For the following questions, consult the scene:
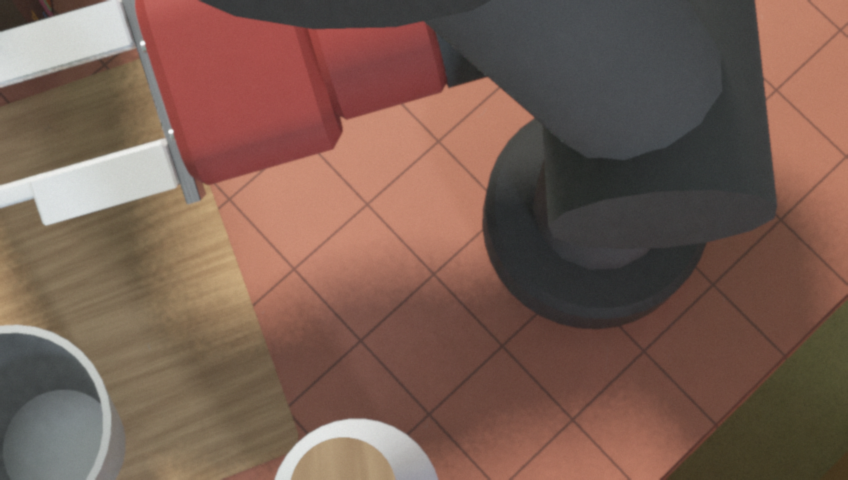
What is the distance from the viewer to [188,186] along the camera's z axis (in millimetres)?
495

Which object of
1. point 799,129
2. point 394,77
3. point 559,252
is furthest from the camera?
point 799,129

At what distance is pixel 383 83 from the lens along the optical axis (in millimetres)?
476

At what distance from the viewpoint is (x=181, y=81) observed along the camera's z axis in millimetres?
469

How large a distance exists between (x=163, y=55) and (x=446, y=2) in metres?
0.23

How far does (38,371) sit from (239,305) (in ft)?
0.32

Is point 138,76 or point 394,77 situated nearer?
point 394,77

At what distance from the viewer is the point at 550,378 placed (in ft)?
1.95

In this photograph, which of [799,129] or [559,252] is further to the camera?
[799,129]

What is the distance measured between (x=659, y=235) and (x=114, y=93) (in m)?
0.30

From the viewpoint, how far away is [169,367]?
1.948ft

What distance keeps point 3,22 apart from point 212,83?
0.15 metres

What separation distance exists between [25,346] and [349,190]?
0.17 meters

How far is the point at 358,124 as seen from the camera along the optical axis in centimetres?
62.5

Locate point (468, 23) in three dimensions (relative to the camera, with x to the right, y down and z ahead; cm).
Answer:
(1.1, -5.2, 30.6)

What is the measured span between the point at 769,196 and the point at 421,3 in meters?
0.20

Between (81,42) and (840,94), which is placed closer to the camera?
(81,42)

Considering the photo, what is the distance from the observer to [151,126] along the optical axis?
0.62 metres

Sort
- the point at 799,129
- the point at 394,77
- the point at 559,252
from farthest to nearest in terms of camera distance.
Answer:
1. the point at 799,129
2. the point at 559,252
3. the point at 394,77

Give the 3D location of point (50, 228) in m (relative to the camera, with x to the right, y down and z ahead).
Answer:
(-0.178, -0.005, 0.610)

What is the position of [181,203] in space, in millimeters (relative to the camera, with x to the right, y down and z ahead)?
(-116, -18, 613)

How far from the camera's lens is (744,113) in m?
0.42

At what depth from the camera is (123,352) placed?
595mm
